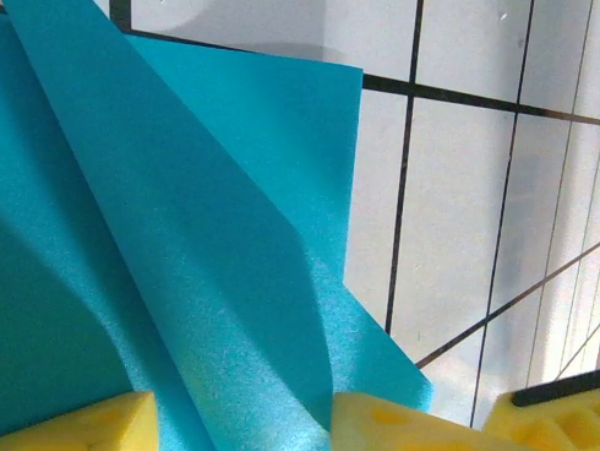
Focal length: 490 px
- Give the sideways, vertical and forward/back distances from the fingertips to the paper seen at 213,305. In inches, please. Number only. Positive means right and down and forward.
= [-0.2, -0.9, +0.1]
